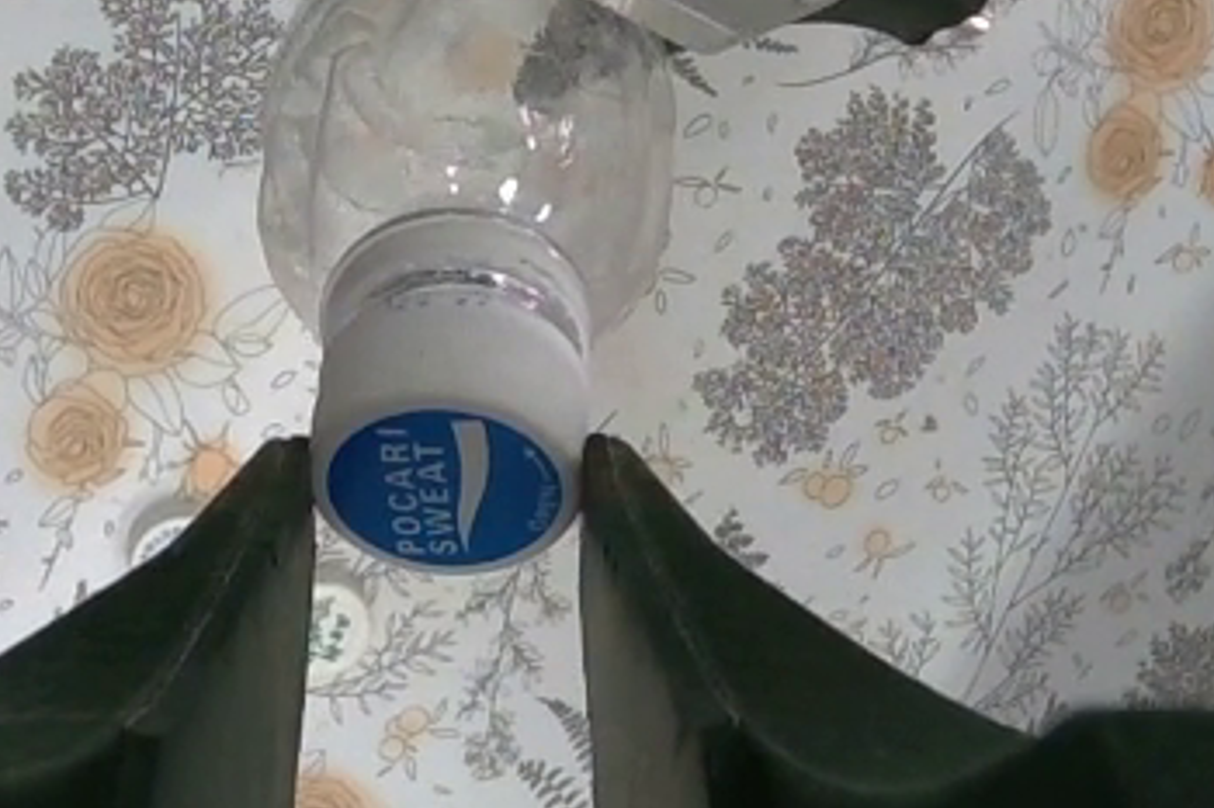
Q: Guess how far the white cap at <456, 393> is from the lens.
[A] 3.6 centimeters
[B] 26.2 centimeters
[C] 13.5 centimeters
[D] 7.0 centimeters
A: [C]
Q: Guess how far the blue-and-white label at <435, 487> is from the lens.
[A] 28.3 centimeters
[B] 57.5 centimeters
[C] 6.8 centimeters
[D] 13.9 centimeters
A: [D]
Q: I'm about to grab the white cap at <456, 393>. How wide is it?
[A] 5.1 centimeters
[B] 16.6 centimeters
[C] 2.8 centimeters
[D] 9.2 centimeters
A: [C]
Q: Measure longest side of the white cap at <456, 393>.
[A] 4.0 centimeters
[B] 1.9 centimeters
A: [A]
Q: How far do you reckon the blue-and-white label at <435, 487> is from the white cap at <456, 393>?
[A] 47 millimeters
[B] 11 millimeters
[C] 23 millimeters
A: [B]
